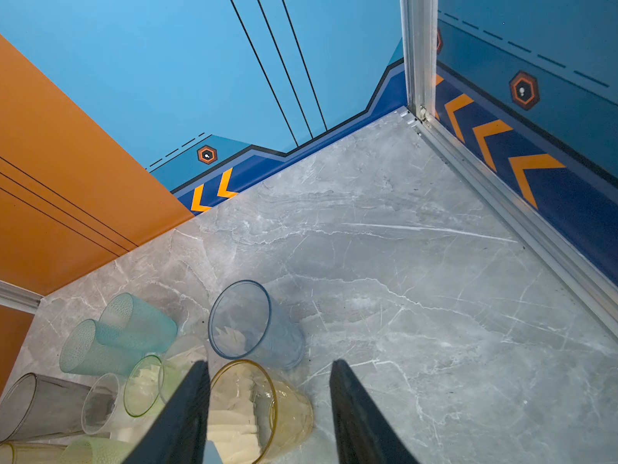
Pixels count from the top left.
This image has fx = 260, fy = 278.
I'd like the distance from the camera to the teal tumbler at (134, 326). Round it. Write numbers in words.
forty-two centimetres
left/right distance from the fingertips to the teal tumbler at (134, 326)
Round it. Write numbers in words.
twenty-two centimetres left
